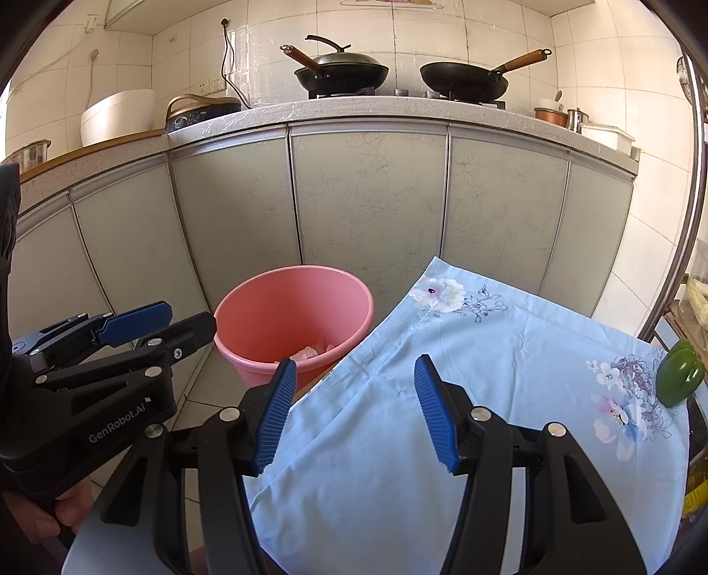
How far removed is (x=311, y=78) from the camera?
666 millimetres

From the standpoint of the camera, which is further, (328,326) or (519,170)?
(519,170)

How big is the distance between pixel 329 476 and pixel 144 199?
0.750 metres

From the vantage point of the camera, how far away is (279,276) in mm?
446

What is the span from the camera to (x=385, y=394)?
253mm

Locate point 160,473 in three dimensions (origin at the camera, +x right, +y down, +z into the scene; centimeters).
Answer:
(-5.1, 4.7, 4.5)

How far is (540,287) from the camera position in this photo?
2.575 ft

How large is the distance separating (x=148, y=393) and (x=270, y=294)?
0.386 m

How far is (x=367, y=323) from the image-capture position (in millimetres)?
325

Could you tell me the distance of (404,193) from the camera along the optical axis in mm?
658

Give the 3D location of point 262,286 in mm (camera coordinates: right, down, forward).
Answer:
(-153, -10, 434)

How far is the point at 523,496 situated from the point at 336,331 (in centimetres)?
39.3

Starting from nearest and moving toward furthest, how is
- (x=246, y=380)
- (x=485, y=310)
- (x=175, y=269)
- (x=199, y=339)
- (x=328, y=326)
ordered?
(x=199, y=339), (x=246, y=380), (x=485, y=310), (x=328, y=326), (x=175, y=269)

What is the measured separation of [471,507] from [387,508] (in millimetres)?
166

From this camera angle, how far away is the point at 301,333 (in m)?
0.501

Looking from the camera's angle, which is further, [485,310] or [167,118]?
[167,118]

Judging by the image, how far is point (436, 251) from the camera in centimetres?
74.4
